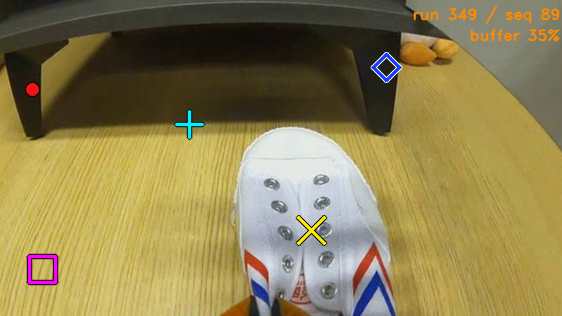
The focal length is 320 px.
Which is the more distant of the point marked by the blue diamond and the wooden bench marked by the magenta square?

The point marked by the blue diamond.

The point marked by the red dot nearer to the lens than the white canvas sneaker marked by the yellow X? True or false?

False.

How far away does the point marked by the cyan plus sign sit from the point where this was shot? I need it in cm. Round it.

Roughly 25 cm.

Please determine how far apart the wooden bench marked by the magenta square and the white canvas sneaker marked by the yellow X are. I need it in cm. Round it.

Roughly 17 cm.

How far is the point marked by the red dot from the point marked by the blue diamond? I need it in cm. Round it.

Roughly 28 cm.

